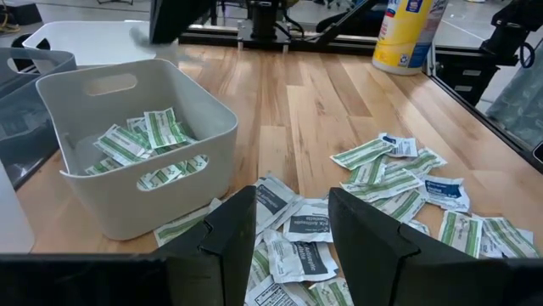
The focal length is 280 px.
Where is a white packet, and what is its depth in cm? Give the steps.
Position in the image: (302, 263)
Opposite edges: (269, 256), (330, 253)
Apparent size = √((330 − 269)² + (256 − 253)²) = 61 px
Real size ≈ 5.2 cm
Distance = focal length × real size / apparent size = 280 × 5.2 / 61 = 23.9 cm
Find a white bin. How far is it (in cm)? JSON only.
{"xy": [131, 211], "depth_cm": 21.3}
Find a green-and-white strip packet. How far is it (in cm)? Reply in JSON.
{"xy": [365, 153], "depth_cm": 35.4}
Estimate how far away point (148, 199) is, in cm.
21.7
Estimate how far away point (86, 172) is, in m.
0.278
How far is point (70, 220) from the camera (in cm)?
24.5
